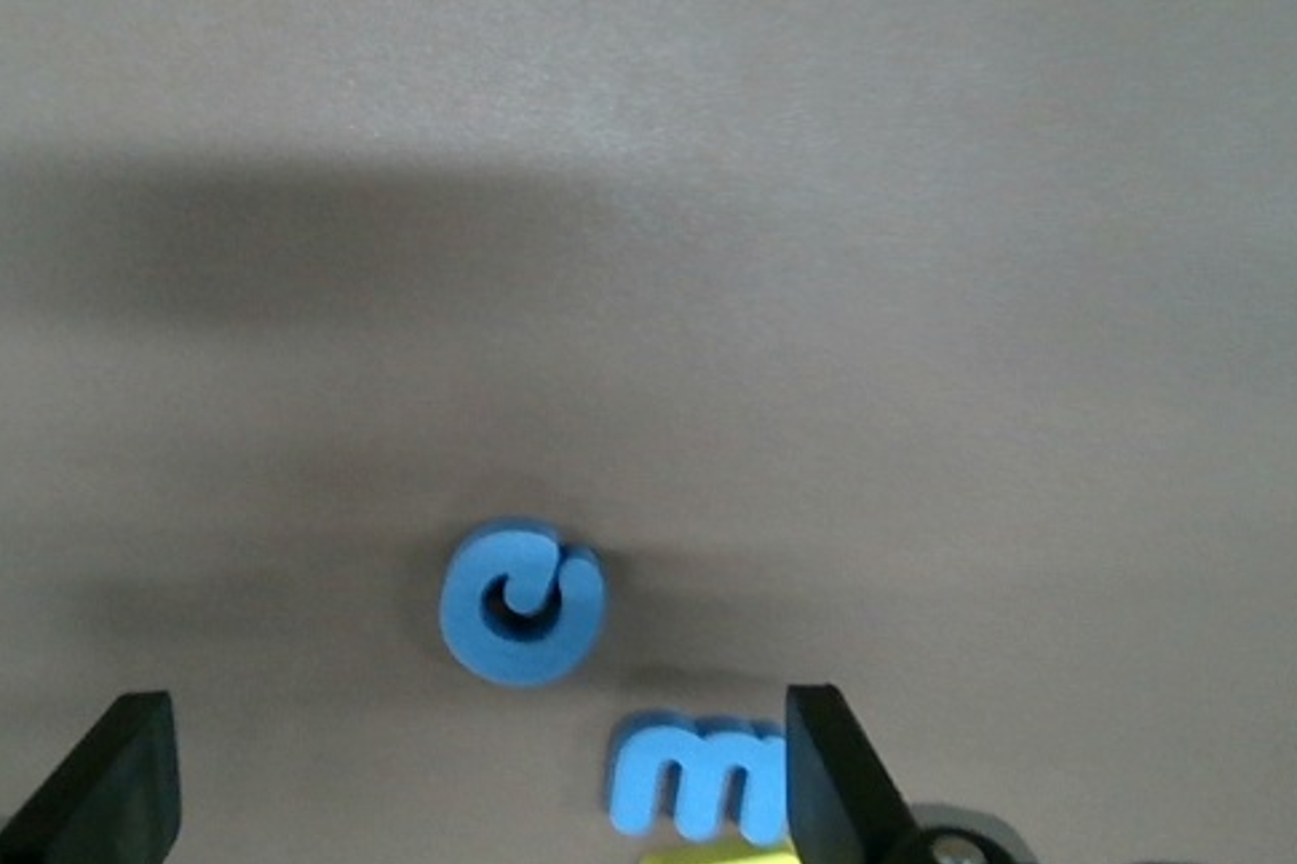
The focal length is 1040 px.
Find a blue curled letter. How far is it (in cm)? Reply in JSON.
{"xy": [525, 595], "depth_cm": 20.3}
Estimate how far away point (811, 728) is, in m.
0.133
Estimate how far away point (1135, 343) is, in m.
0.214
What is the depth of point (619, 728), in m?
0.216
